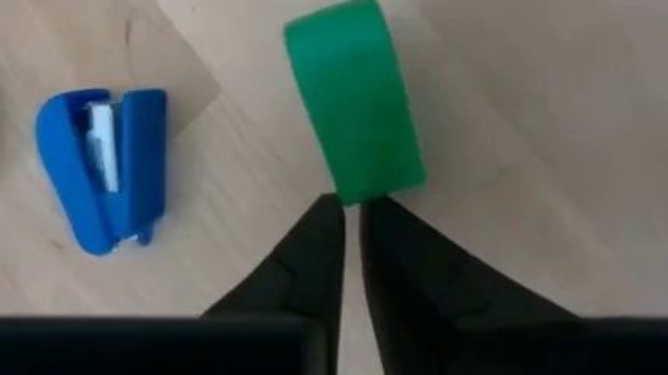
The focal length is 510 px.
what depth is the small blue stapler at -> 118 millimetres
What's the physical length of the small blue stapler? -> 41 millimetres
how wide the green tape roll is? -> 17 millimetres
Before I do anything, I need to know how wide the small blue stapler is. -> 27 millimetres
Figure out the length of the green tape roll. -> 35 millimetres
